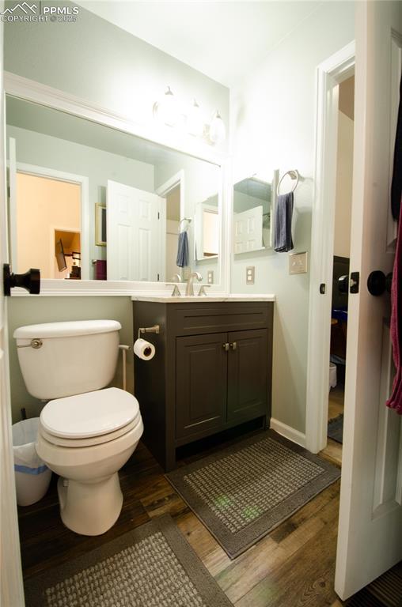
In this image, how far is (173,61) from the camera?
170 cm

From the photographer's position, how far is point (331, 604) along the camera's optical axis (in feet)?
2.43

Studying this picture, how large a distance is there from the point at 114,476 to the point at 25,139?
1722mm

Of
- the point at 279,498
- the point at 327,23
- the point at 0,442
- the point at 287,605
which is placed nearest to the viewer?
the point at 0,442

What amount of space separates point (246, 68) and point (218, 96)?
0.25 metres

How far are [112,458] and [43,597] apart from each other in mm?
402

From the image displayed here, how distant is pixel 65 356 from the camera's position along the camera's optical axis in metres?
1.18

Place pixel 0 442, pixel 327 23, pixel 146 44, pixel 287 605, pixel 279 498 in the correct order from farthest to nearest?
pixel 146 44 > pixel 327 23 > pixel 279 498 > pixel 287 605 > pixel 0 442

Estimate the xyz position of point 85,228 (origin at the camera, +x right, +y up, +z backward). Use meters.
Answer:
(-0.69, 0.45, -1.49)

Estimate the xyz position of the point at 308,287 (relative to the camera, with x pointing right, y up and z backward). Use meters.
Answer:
(0.64, 0.10, -1.47)

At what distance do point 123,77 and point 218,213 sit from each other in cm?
102

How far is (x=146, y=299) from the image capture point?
138 centimetres

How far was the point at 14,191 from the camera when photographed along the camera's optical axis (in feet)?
4.19

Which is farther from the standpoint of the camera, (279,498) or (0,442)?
(279,498)

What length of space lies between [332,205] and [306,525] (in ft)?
5.11

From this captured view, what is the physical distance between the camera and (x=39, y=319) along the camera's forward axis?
4.38 ft

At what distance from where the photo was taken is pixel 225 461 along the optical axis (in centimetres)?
136

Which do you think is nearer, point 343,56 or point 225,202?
point 343,56

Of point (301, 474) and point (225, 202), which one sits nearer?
point (301, 474)

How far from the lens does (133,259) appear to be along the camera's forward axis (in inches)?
64.8

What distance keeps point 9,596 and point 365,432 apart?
0.88m

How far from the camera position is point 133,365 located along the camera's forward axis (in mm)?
1631

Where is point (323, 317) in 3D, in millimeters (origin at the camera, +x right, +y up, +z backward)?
(701, -79, -1420)
